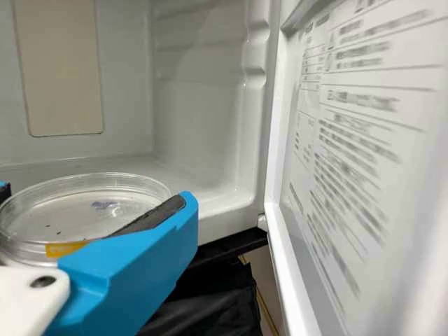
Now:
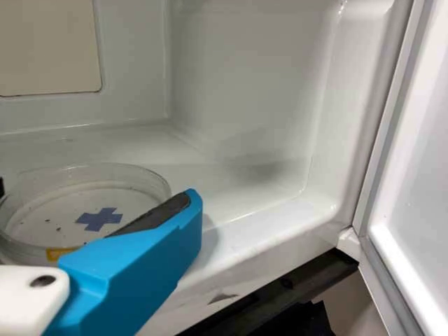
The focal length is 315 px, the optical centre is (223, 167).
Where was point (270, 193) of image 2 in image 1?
[215, 193]
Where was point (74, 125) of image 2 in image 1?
[82, 157]
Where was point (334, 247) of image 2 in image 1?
[256, 226]
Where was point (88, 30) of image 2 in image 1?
[96, 91]
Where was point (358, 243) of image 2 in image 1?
[266, 220]
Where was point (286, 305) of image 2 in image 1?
[221, 258]
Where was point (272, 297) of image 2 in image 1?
[212, 253]
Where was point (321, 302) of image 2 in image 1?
[248, 263]
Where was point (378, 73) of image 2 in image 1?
[263, 117]
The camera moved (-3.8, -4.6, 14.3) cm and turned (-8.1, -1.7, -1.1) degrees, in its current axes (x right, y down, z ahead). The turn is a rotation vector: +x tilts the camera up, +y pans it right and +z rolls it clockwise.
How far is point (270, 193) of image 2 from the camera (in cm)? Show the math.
Same point in image 1: (215, 193)
Lens distortion: small
Without the rotation = (215, 193) rotated by (8.1, 1.7, 1.1) degrees = (224, 148)
Shift in x = 224 - 270 = -46 px
Pixels from centre = 224 - 223 = 1 px
Depth = (focal length × move right - pixels from centre × move ahead) / shift = (315 × (-3.8) - 1 × 14.3) / (-46) = (-1197 - 14.3) / (-46) = -1211.3 / (-46) = 26.3 cm
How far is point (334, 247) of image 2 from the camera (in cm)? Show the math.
Same point in image 1: (256, 226)
Lens distortion: small
Without the rotation = (256, 226) rotated by (8.1, 1.7, 1.1) degrees = (264, 182)
Shift in x = 264 - 334 = -70 px
Pixels from centre = 264 - 223 = 41 px
Depth = (focal length × move right - pixels from centre × move ahead) / shift = (315 × (-3.8) - 41 × 14.3) / (-70) = (-1197 - 586.3) / (-70) = -1783.3 / (-70) = 25.5 cm
